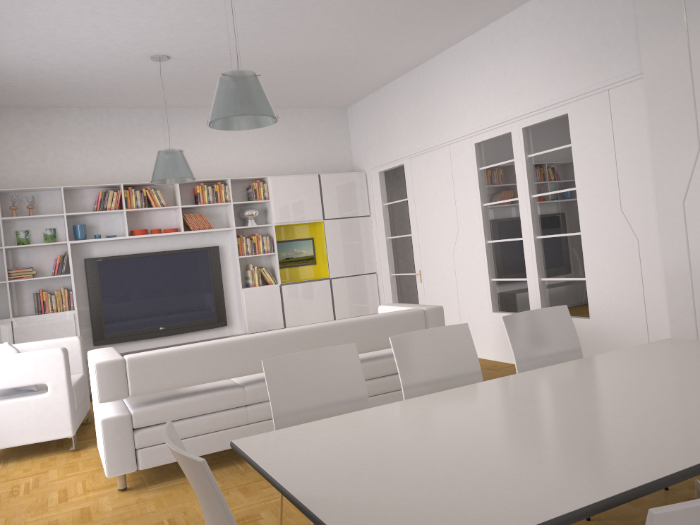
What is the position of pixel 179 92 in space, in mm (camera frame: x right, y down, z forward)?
(-2076, -2067, 7587)

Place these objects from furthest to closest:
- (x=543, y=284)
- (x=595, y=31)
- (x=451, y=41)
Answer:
(x=451, y=41)
(x=543, y=284)
(x=595, y=31)

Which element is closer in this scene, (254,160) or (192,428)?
(192,428)

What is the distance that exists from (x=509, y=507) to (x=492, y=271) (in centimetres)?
543

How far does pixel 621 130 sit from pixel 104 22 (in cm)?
436

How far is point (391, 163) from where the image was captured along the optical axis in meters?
8.35

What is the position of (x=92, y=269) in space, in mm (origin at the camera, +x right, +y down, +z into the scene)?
(-3146, 81, 7635)

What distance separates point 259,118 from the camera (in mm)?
4149

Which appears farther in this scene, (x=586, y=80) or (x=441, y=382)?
(x=586, y=80)

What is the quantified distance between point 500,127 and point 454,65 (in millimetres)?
1064

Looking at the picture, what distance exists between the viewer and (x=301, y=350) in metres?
4.49

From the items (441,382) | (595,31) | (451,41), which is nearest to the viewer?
(441,382)

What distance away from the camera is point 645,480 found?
1.58m

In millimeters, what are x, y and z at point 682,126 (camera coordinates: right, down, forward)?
(2338, -957, 4391)

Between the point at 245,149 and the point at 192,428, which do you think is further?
the point at 245,149

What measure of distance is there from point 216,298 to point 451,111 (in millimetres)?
3851

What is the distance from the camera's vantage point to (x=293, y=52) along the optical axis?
6.54 m

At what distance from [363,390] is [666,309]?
3067 millimetres

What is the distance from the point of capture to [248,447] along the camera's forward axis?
223 cm

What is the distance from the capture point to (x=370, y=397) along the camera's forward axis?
4729mm

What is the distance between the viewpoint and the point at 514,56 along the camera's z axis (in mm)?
6048

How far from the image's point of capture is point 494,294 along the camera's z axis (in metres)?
6.80

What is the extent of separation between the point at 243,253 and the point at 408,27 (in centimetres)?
370
